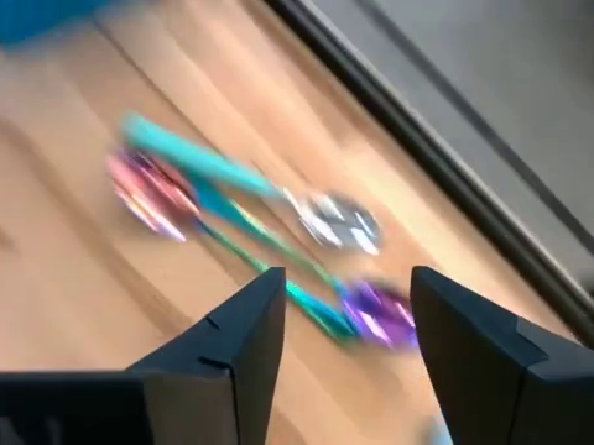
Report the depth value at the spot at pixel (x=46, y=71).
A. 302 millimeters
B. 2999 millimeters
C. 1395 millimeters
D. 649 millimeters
A
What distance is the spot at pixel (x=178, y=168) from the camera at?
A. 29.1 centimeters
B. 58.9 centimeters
A
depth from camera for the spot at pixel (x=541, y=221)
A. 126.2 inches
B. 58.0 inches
B
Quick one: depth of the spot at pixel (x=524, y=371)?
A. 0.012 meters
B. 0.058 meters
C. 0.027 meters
B
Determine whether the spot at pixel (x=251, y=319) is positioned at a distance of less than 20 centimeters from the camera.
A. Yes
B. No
A
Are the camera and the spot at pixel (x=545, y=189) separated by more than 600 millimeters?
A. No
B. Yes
B
